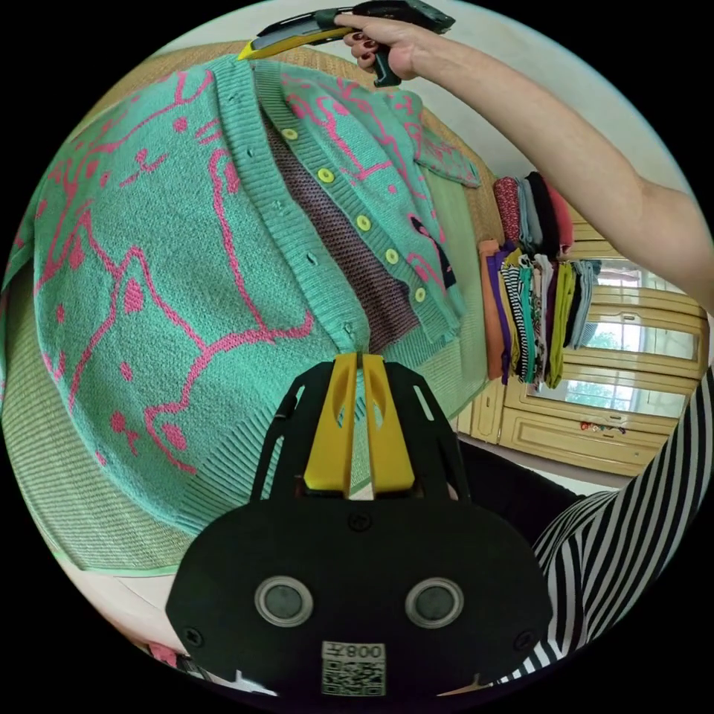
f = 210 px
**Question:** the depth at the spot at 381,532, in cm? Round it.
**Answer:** 4 centimeters

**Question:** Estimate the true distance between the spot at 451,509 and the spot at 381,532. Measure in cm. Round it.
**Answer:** 2 centimeters

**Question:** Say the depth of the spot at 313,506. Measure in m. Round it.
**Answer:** 0.05 meters

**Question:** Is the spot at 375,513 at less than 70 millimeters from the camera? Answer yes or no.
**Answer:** Yes

